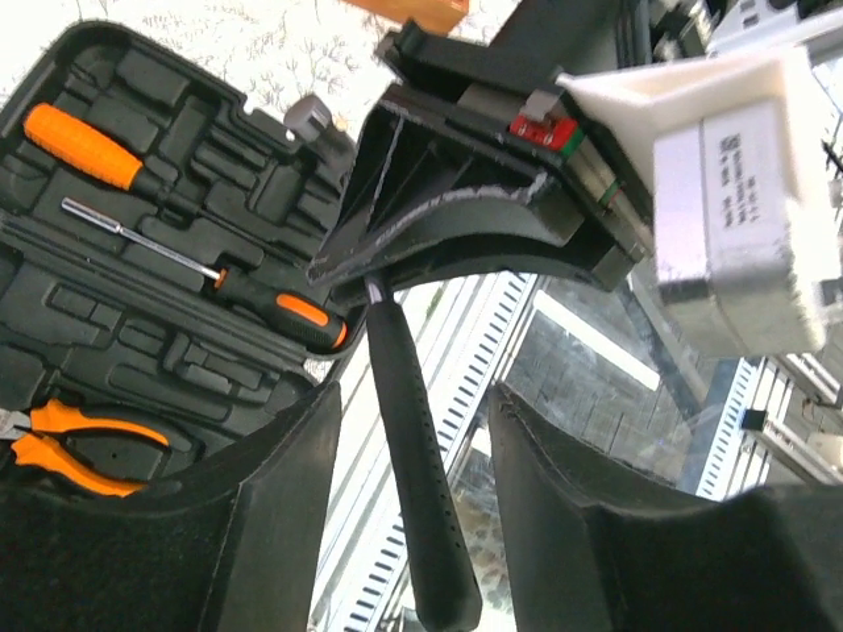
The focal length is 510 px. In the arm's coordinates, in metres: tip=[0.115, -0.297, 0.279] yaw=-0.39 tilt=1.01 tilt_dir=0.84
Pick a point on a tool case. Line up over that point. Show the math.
Tool case: at (107, 323)
Spot straight below the gripper: (394, 384)
Gap right in the picture ≈ -0.094 m
Gap up in the picture ≈ 0.028 m
Picture right, in the arm's axes = (cos(yaw), sin(yaw)) = (cos(-0.39), sin(-0.39)) = (0.925, -0.380)
Picture up, in the arm's axes = (-sin(yaw), cos(yaw)) = (0.380, 0.925)
Move = gap right × picture right + gap up × picture up = -0.094 × (0.925, -0.380) + 0.028 × (0.380, 0.925) = (-0.076, 0.062) m
Goal = tip + move = (0.115, -0.297) + (-0.076, 0.062) = (0.039, -0.235) m
Distance to move = √((-0.076)² + 0.062²) = 0.098 m
Lined up before the move (within 0.02 m)? 0.098 ≥ 0.02, so no
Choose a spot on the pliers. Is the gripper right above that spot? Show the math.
Pliers: at (36, 448)
Spot straight below the gripper: (394, 384)
Gap right in the picture ≈ -0.128 m
Gap up in the picture ≈ -0.047 m
Picture right, in the arm's axes = (cos(yaw), sin(yaw)) = (cos(-0.39), sin(-0.39)) = (0.925, -0.380)
Picture up, in the arm's axes = (-sin(yaw), cos(yaw)) = (0.380, 0.925)
Move = gap right × picture right + gap up × picture up = -0.128 × (0.925, -0.380) + (-0.047) × (0.380, 0.925) = (-0.136, 0.005) m
Goal = tip + move = (0.115, -0.297) + (-0.136, 0.005) = (-0.021, -0.292) m
Distance to move = √((-0.136)² + 0.005²) = 0.136 m
Lined up (within 0.02 m)? 0.136 ≥ 0.02, so no
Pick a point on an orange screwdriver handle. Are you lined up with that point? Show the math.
Orange screwdriver handle: at (50, 128)
Spot straight below the gripper: (394, 384)
Gap right in the picture ≈ -0.125 m
Gap up in the picture ≈ 0.144 m
Picture right, in the arm's axes = (cos(yaw), sin(yaw)) = (cos(-0.39), sin(-0.39)) = (0.925, -0.380)
Picture up, in the arm's axes = (-sin(yaw), cos(yaw)) = (0.380, 0.925)
Move = gap right × picture right + gap up × picture up = -0.125 × (0.925, -0.380) + 0.144 × (0.380, 0.925) = (-0.061, 0.181) m
Goal = tip + move = (0.115, -0.297) + (-0.061, 0.181) = (0.054, -0.116) m
Distance to move = √((-0.061)² + 0.181²) = 0.191 m
Lined up (within 0.02 m)? 0.191 ≥ 0.02, so no
